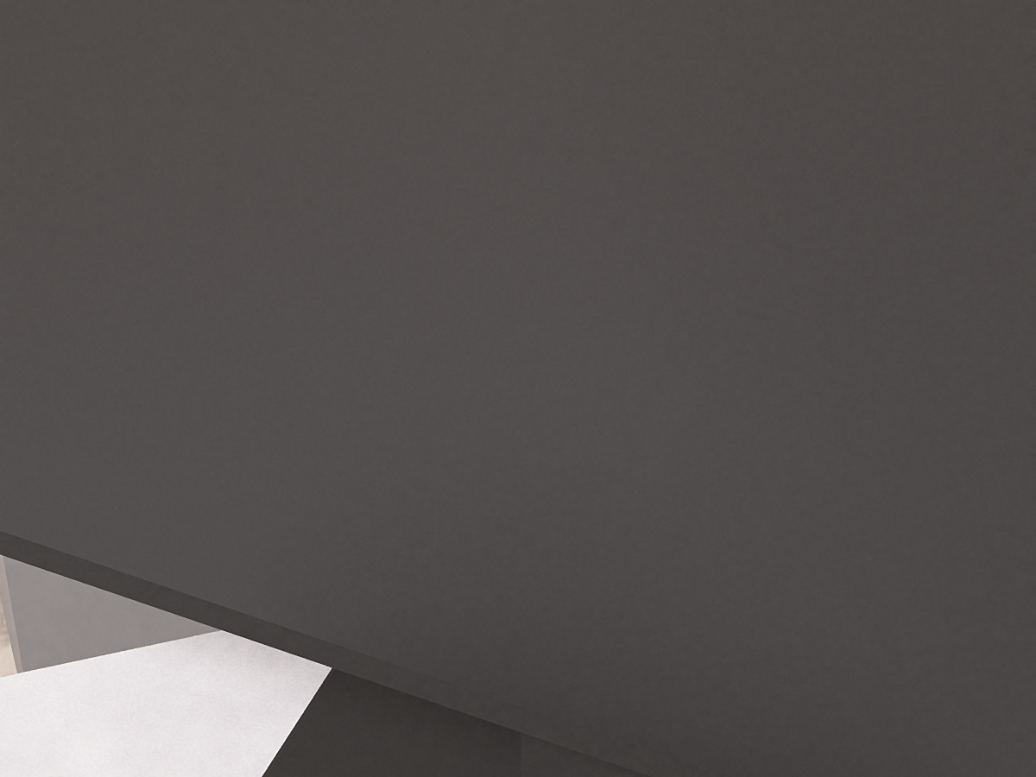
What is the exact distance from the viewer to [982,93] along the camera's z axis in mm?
604

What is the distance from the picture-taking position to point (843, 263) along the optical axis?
64.9 centimetres

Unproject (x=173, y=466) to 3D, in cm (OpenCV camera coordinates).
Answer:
(-9.1, 2.1, 79.2)

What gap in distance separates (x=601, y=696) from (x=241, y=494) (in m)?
0.11

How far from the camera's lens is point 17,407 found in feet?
2.64

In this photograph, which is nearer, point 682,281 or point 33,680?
point 682,281

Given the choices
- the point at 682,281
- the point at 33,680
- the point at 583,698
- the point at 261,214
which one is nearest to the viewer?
the point at 682,281

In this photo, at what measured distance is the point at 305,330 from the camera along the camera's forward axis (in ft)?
2.41

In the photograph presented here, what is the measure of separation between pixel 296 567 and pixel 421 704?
4.60 inches

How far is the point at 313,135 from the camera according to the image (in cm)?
69.1

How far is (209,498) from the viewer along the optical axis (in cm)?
79.5

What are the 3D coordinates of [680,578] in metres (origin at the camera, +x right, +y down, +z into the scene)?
(0.040, 0.047, 0.737)

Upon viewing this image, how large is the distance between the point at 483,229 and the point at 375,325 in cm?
5.0

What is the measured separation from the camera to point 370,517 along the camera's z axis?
2.533 ft

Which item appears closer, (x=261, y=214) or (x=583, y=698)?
(x=261, y=214)

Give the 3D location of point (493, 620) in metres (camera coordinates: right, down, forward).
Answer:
(-0.006, 0.060, 0.778)

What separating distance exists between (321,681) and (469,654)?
0.456 feet

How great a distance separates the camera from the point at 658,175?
654mm

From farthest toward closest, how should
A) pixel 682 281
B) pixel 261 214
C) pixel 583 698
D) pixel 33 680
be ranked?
1. pixel 33 680
2. pixel 583 698
3. pixel 261 214
4. pixel 682 281

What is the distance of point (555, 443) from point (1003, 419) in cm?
11.8

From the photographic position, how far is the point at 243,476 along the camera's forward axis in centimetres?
78.3

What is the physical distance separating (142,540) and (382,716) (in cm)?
11.5

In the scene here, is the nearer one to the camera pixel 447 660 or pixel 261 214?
pixel 261 214
